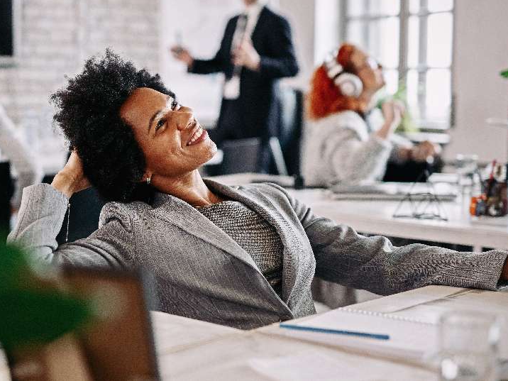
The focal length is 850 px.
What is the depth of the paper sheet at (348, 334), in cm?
125.0
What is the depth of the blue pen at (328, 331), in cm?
124.2
